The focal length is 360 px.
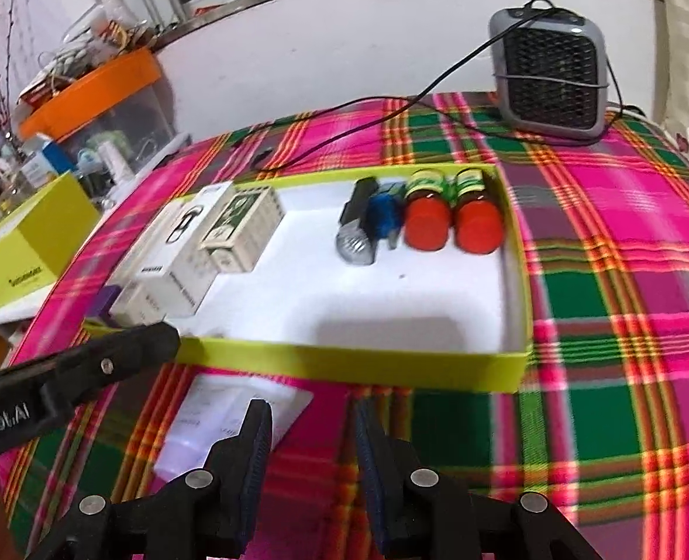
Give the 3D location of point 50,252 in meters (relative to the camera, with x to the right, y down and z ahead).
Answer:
(-0.377, -0.047, 0.352)

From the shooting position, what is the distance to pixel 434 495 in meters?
0.070

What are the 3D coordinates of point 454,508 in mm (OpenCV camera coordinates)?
(25, 49, 65)

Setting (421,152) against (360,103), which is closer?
(421,152)

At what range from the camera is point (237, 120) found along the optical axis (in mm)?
679

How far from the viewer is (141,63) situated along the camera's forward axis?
49.5cm

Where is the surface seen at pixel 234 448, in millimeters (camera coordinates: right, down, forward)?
(-29, 45, 86)

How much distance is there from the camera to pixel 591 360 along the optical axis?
0.147 meters

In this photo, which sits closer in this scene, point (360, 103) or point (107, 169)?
point (360, 103)

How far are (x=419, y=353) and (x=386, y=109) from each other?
39.0 centimetres

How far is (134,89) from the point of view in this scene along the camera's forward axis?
0.494 m

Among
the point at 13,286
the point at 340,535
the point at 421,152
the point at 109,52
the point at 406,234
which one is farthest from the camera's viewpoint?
the point at 109,52

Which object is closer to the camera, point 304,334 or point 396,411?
point 396,411

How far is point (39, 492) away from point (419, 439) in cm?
26.4

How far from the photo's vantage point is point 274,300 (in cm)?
22.4

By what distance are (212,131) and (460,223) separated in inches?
26.44

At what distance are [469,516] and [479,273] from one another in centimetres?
15.7

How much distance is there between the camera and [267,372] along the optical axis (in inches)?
7.19

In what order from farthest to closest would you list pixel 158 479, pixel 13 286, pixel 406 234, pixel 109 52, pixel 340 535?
pixel 109 52, pixel 13 286, pixel 406 234, pixel 158 479, pixel 340 535

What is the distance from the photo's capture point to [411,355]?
0.141 metres

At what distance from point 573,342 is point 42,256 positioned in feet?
1.754

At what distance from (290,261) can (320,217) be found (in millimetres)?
50

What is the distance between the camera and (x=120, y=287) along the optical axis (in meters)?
0.225
